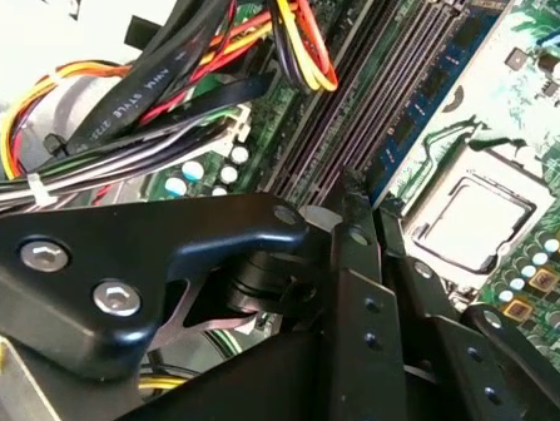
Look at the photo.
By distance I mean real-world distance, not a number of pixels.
The direct distance between the point at (x=515, y=290) and the point at (x=218, y=54) works out to 161 mm.
The direct distance between the point at (x=261, y=394) and the point at (x=297, y=242) works out to 44 mm.
The direct distance between the point at (x=477, y=290) and the point at (x=114, y=21) works out to 169 mm.
The distance from the camera to the point at (x=515, y=290) is 207 mm.
In the depth comparison of the point at (x=218, y=54) and the point at (x=422, y=356), the closer one is the point at (x=422, y=356).
The point at (x=261, y=394) sits 71 mm from the camera.
Measured from the camera, the point at (x=477, y=290) is 207 mm away.
Along the camera's viewing axis, the point at (x=297, y=242) is 110 mm out.
